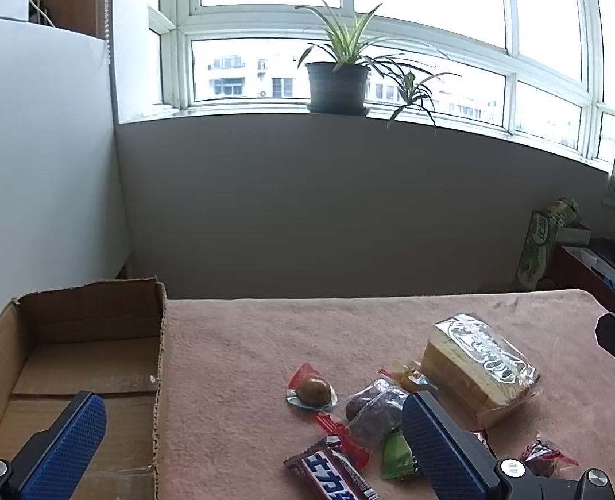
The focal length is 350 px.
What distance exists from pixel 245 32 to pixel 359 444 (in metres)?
1.492

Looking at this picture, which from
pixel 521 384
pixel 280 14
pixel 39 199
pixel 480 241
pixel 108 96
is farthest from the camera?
pixel 280 14

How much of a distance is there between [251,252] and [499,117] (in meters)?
1.542

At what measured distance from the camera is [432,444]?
0.082 m

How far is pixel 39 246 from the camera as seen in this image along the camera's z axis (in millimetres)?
391

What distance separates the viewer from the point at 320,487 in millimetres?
179

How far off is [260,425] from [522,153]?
3.139ft

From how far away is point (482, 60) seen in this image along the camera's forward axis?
140.2 cm

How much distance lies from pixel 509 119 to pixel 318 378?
183.7 cm

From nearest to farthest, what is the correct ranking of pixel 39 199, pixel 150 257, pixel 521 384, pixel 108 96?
pixel 521 384 < pixel 39 199 < pixel 108 96 < pixel 150 257

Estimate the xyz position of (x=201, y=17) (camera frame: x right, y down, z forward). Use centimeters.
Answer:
(-38.4, -97.1, 117.8)

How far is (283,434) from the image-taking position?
0.235m

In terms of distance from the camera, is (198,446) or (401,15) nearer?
(198,446)

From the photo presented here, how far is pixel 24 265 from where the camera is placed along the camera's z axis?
1.154 ft

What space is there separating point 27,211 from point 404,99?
0.636 metres

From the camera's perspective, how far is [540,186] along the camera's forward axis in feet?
2.864

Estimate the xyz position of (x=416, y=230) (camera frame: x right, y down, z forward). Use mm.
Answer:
(279, -53, 873)

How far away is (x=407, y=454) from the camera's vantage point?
0.695 ft

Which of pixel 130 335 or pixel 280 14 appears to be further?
pixel 280 14

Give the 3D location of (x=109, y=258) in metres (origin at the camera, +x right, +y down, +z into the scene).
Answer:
(-0.405, 0.010, 0.649)

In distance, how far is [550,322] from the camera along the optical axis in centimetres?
38.4

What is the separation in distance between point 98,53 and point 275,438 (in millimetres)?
733

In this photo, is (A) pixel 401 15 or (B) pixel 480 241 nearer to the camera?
(B) pixel 480 241
